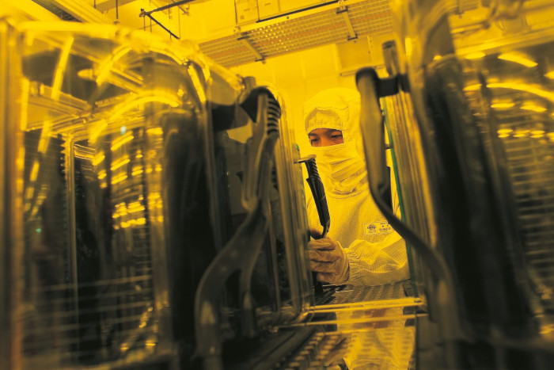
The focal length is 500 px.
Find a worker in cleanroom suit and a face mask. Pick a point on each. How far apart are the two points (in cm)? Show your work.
Worker in cleanroom suit: pixel (349, 199), depth ≈ 192.7 cm
Face mask: pixel (341, 166), depth ≈ 191.2 cm
Offset in the image plane ≈ 12.8 cm
Depth offset = 192.7 - 191.2 = 1.5 cm
Distance = √(offset in the image plane² + depth offset²) = √(12.8² + 1.5²) = 12.9 cm
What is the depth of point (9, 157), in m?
0.601
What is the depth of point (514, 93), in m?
0.603
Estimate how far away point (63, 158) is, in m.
0.676
